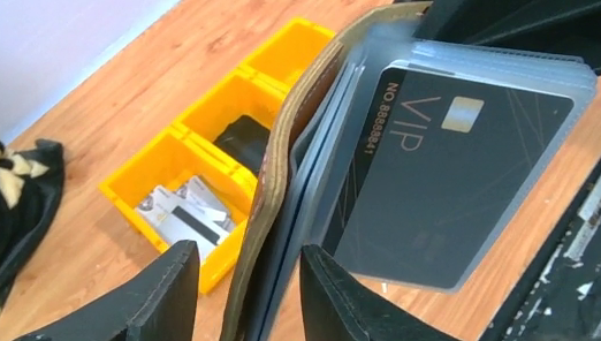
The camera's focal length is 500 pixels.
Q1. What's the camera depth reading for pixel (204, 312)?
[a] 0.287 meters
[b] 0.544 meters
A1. b

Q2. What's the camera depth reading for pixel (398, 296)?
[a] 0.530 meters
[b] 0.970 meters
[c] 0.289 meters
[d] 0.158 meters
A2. a

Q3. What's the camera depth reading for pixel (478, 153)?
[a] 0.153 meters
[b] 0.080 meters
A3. a

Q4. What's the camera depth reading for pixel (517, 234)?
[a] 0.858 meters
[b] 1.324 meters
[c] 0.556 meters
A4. c

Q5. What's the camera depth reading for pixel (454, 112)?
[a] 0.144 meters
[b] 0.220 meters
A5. a

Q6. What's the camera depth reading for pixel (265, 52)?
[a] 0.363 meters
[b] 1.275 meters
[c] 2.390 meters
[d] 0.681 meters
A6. d

